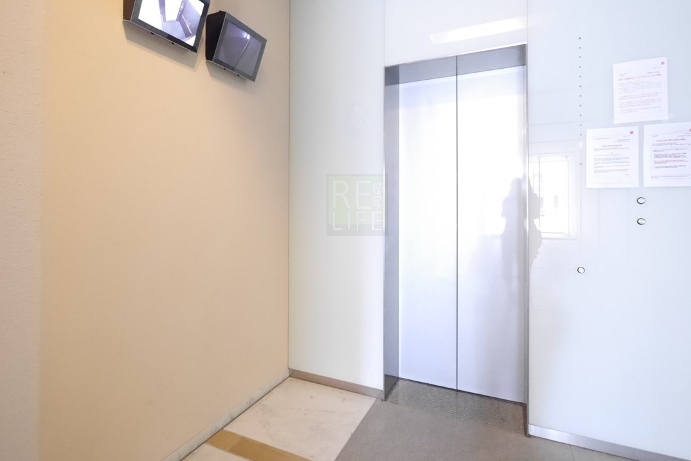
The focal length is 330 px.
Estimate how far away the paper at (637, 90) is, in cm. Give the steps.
Edges: (641, 59), (641, 122)
Real span ≈ 30.2 cm
Span in the image = 122 - 59 = 63 px
Distance from the camera = focal length * real span / span in the image = 330 * 30.2 / 63 = 158.2 cm
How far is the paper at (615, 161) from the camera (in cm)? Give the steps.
Edges: (612, 127), (612, 188)
Real span ≈ 30.1 cm
Span in the image = 188 - 127 = 61 px
Distance from the camera = focal length * real span / span in the image = 330 * 30.1 / 61 = 162.8 cm
